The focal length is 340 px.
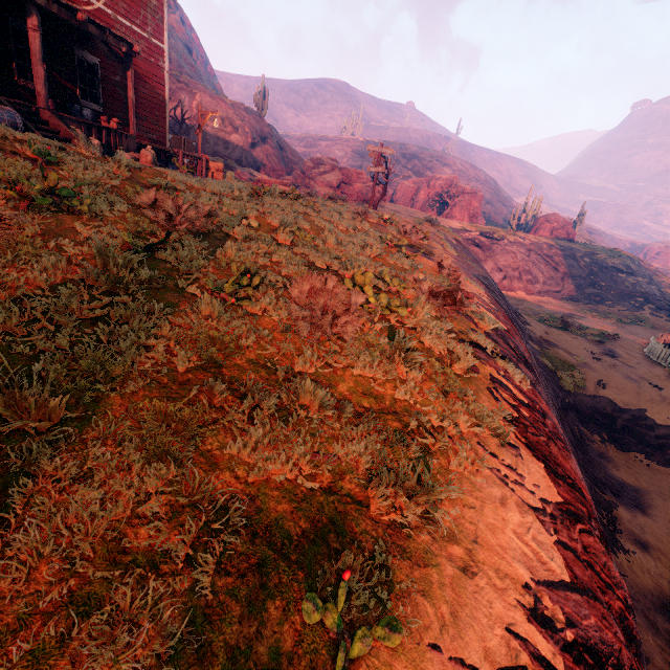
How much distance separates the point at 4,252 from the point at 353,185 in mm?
30571

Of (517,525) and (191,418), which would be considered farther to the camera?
(517,525)

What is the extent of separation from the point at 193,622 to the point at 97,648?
419 millimetres

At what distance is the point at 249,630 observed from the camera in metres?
1.85

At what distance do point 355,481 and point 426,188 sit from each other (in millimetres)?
47485

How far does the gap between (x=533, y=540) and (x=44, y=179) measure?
7096 mm

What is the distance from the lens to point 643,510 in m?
10.3

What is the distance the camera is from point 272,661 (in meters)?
1.76

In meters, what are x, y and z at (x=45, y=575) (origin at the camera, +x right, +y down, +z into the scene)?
(-1.41, 1.17, 1.63)

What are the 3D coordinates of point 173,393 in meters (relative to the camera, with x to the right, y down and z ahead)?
(-1.41, 0.51, 2.92)

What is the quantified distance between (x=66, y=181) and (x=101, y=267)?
3054mm

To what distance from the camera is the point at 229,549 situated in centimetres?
211

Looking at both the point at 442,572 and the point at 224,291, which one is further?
the point at 224,291

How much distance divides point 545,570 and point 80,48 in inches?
730

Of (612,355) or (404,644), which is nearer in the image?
(404,644)

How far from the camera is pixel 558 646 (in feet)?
7.88

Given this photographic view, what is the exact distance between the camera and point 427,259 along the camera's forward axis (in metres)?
11.6

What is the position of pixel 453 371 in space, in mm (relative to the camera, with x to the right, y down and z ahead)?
(1772, 539, 4996)

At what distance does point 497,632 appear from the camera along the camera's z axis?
7.66 ft

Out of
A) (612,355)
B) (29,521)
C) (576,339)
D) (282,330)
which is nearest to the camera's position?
(29,521)

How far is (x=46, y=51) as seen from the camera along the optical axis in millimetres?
10938

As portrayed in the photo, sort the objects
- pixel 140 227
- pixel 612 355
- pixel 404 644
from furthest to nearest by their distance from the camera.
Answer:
1. pixel 612 355
2. pixel 140 227
3. pixel 404 644

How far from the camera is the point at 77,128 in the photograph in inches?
420
